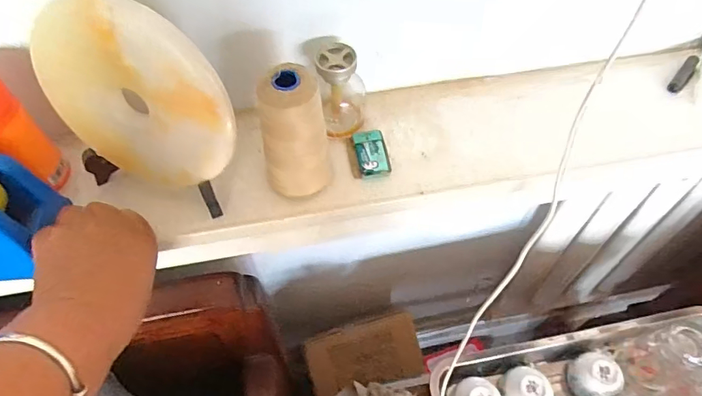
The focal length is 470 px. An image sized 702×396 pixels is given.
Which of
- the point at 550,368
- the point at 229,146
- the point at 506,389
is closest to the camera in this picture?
the point at 229,146

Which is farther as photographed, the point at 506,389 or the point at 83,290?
the point at 506,389

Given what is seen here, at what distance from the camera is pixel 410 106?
46.1 cm

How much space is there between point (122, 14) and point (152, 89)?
0.051 m

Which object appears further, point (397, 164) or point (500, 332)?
point (500, 332)

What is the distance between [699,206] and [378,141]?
588mm

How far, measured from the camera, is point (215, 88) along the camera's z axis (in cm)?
31.2

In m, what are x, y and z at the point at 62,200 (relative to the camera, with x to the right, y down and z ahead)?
(-0.240, 0.002, 0.391)

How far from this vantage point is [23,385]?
23.2 cm

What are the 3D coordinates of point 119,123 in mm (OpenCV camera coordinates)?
(-173, -56, 348)

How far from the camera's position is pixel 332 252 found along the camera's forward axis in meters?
0.746

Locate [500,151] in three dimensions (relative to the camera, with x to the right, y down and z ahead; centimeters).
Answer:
(13.6, -4.2, 42.4)

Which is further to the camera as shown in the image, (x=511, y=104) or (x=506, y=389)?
(x=506, y=389)

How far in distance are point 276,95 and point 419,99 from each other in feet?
0.610

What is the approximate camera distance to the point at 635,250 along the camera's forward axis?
0.814 metres

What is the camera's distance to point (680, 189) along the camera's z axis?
0.679 m

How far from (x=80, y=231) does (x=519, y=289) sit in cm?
78.4

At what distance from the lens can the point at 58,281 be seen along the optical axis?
30.2 centimetres

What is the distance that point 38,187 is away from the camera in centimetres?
37.1

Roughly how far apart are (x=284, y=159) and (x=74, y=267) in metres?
0.161

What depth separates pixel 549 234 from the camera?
28.01 inches

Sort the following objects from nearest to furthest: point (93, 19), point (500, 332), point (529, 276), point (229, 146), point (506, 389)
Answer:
point (93, 19) < point (229, 146) < point (506, 389) < point (529, 276) < point (500, 332)

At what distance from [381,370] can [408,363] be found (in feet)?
0.142
